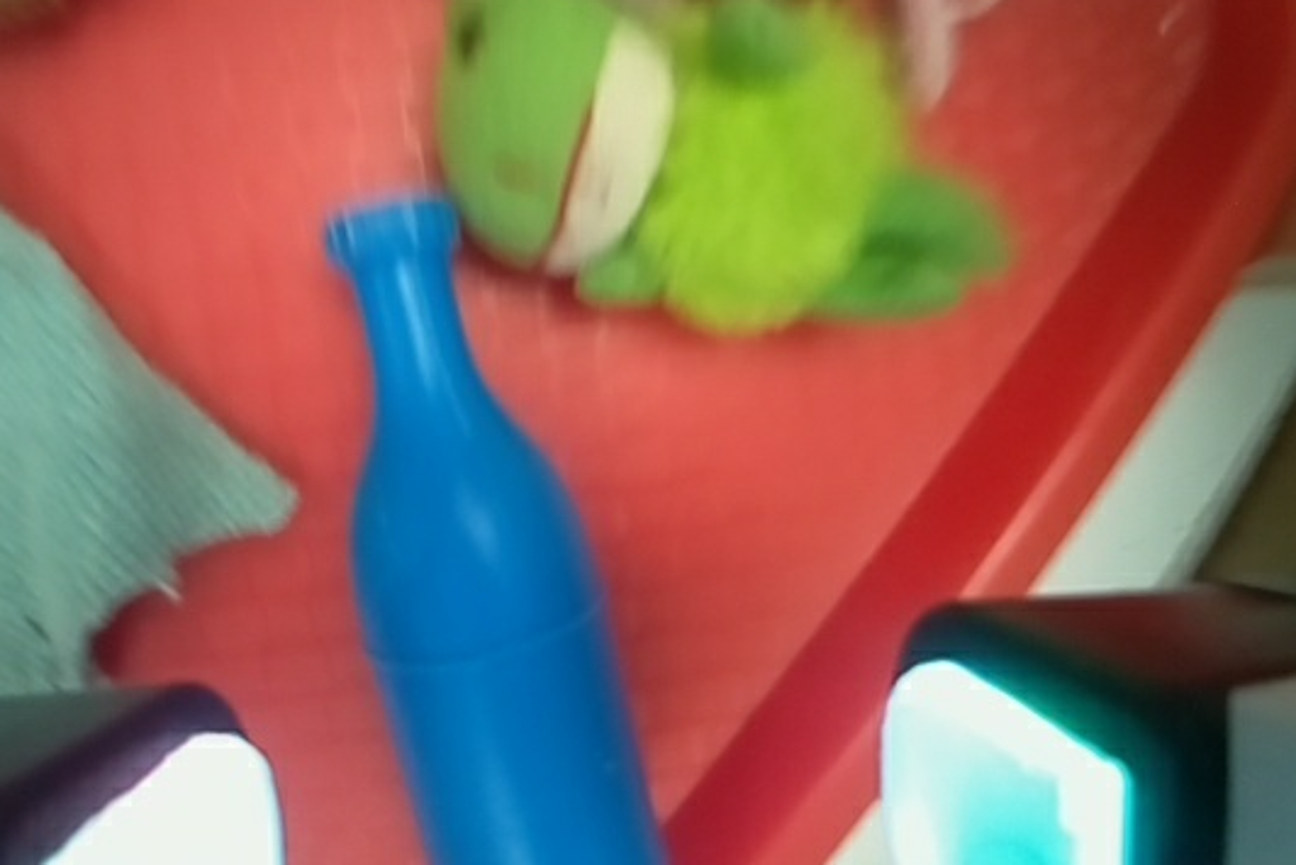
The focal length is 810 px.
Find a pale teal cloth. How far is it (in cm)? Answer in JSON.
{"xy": [30, 481], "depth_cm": 11.0}
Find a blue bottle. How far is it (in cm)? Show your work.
Location: (481, 593)
Edges: (367, 627), (592, 573)
Size in the image = √((592 - 367)² + (627 - 573)²) = 231 px
Actual size ≈ 3.0 cm
Distance from the camera = focal length × actual size / size in the image = 810 × 3.0 / 231 = 10.5 cm
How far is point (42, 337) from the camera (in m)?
0.108
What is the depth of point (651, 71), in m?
0.088
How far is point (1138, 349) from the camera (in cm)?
12.4
